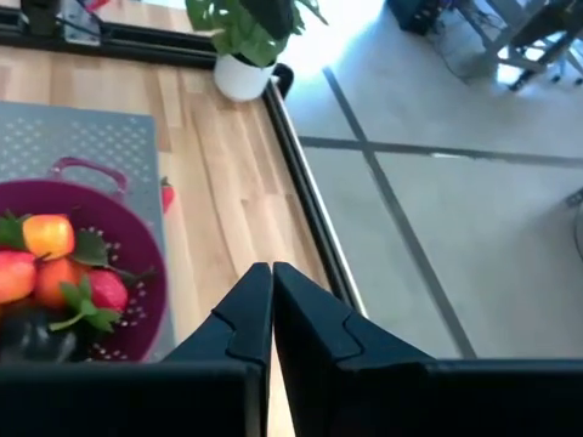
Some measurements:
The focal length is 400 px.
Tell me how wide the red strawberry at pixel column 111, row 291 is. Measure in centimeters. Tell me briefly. The red strawberry at pixel column 111, row 291 is roughly 1.8cm across.
